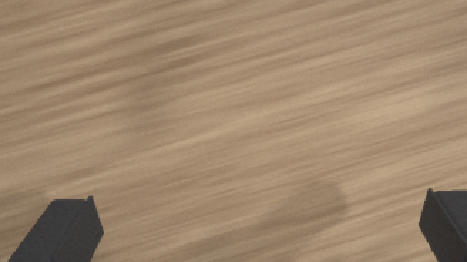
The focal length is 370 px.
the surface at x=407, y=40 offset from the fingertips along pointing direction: 5.5 cm
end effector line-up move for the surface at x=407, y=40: right: 6.0 cm; up: 4.1 cm
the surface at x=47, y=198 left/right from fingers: left: 8.4 cm
